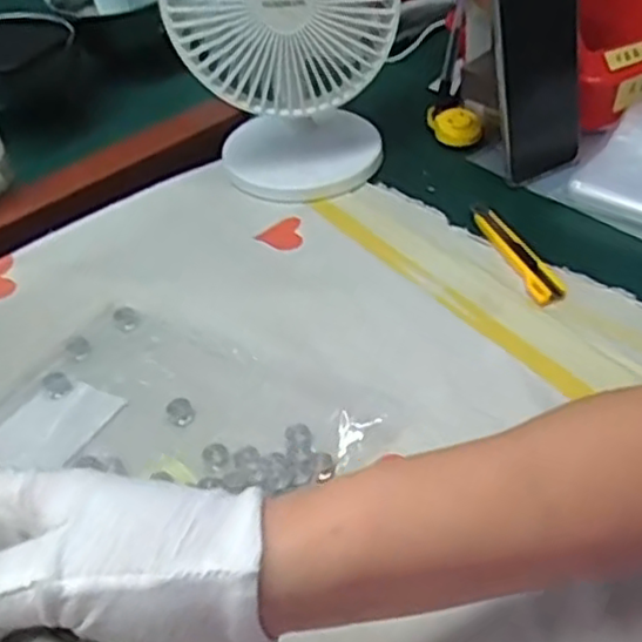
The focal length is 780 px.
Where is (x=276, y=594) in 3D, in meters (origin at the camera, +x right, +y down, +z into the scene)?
(-0.014, 0.087, 0.242)

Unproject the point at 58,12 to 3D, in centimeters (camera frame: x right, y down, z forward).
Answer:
(-24.9, -29.7, 85.8)

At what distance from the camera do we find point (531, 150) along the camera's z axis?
0.697 m

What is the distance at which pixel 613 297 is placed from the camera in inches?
21.08

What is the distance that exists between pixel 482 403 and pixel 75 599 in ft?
1.000

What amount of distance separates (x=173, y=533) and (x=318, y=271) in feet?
1.164

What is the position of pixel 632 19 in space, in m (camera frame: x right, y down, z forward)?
(0.302, -0.289, 0.751)

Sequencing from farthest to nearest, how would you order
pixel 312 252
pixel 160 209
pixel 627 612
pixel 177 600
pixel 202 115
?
pixel 202 115
pixel 160 209
pixel 312 252
pixel 627 612
pixel 177 600

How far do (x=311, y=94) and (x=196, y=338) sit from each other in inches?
8.87

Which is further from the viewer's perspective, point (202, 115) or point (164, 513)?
point (202, 115)

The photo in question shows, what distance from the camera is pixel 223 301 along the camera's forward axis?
1.888 ft

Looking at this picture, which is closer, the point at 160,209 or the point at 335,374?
the point at 335,374

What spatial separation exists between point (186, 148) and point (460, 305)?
306mm

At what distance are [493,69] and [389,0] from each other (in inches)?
3.82

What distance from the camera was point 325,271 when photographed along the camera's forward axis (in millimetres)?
574

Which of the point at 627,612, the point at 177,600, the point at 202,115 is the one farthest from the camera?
the point at 202,115

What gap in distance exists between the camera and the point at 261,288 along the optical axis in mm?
578

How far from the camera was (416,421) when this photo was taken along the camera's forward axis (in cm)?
47.1

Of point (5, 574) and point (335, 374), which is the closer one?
point (5, 574)

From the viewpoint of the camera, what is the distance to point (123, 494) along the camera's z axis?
0.253 meters

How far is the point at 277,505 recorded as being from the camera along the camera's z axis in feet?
0.840

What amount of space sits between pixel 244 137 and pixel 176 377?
0.940 ft

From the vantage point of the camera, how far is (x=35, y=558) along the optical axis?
0.236 metres
